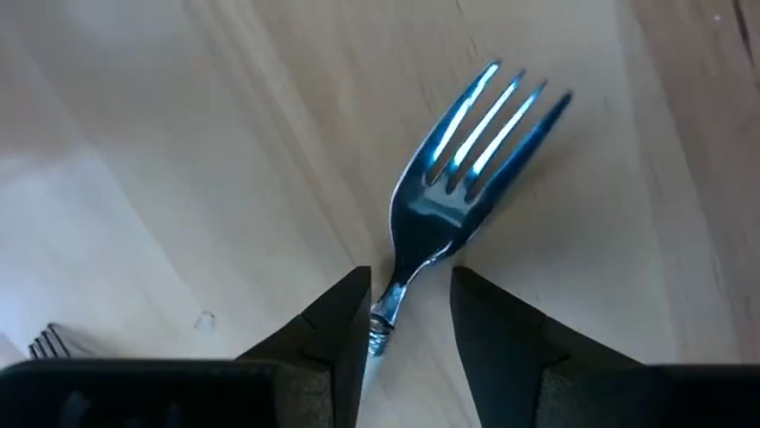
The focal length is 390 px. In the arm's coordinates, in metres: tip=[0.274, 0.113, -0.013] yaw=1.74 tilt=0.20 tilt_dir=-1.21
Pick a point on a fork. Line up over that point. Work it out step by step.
Fork: at (439, 208)
Spot straight below the gripper: (417, 284)
Offset right in the picture ~ 0.005 m
Offset up in the picture ~ 0.025 m
Picture right, in the arm's axes = (cos(yaw), sin(yaw)) = (cos(1.74), sin(1.74)) = (-0.168, 0.986)
Picture up, in the arm's axes = (-sin(yaw), cos(yaw)) = (-0.986, -0.168)
Move = offset right * picture right + offset up * picture up = 0.005 * (-0.168, 0.986) + 0.025 * (-0.986, -0.168) = (-0.025, 0.001) m
Goal = tip + move = (0.274, 0.113) + (-0.025, 0.001) = (0.249, 0.114) m
Distance to move = sqrt((-0.025)**2 + 0.001**2) = 0.025 m
Already lined up (within 0.02 m)? 0.025 >= 0.02, so no
